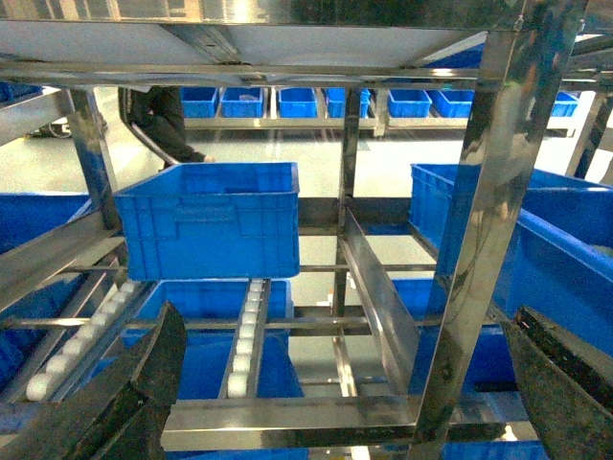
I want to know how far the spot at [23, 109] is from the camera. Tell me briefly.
In camera coordinates, the spot at [23, 109] has a depth of 75.6 centimeters.
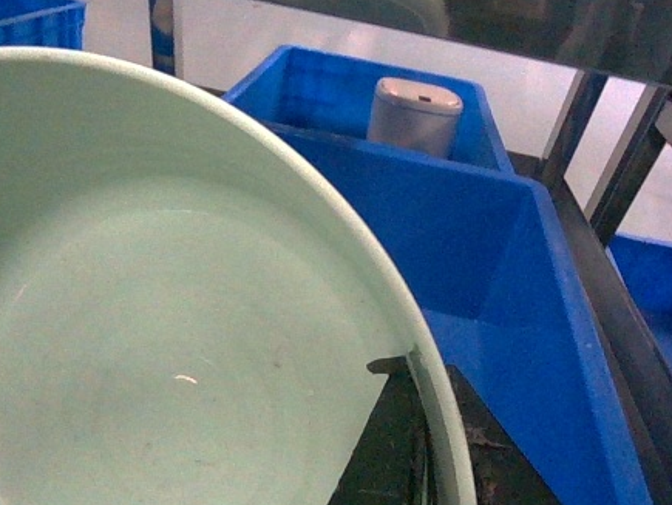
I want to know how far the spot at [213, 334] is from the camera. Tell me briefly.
In camera coordinates, the spot at [213, 334] has a depth of 11.6 centimeters.
